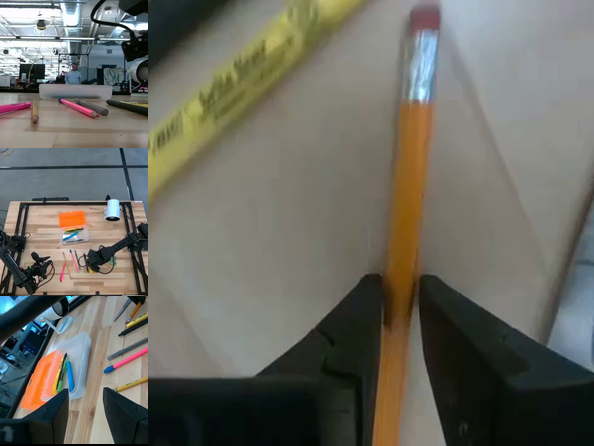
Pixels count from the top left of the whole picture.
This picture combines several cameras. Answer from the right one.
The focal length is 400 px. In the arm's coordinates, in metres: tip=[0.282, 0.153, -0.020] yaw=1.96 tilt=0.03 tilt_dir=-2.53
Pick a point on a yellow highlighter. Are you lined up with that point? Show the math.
Yellow highlighter: at (149, 161)
Where the gripper would land: (399, 294)
Gap right in the image ≈ -0.054 m
Gap up in the image ≈ 0.039 m
Image right, in the arm's axes = (cos(yaw), sin(yaw)) = (cos(1.96), sin(1.96)) = (-0.379, 0.925)
Image up, in the arm's axes = (-sin(yaw), cos(yaw)) = (-0.925, -0.379)
Move = gap right × image right + gap up × image up = -0.054 × (-0.379, 0.925) + 0.039 × (-0.925, -0.379) = (-0.016, -0.065) m
New position = tip + move = (0.282, 0.153) + (-0.016, -0.065) = (0.266, 0.088) m
Length of the move = √((-0.016)² + (-0.065)²) = 0.067 m
Lined up (within 0.02 m)? 0.067 ≥ 0.02, so no
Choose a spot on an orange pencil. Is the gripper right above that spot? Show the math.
Orange pencil: at (411, 161)
Where the gripper would land: (399, 294)
Gap right in the image ≈ 0.000 m
Gap up in the image ≈ 0.037 m
Image right, in the arm's axes = (cos(yaw), sin(yaw)) = (cos(1.96), sin(1.96)) = (-0.379, 0.925)
Image up, in the arm's axes = (-sin(yaw), cos(yaw)) = (-0.925, -0.379)
Move = gap right × image right + gap up × image up = 0.000 × (-0.379, 0.925) + 0.037 × (-0.925, -0.379) = (-0.034, -0.014) m
New position = tip + move = (0.282, 0.153) + (-0.034, -0.014) = (0.248, 0.139) m
Length of the move = √((-0.034)² + (-0.014)²) = 0.037 m
Lined up (within 0.02 m)? 0.037 ≥ 0.02, so no
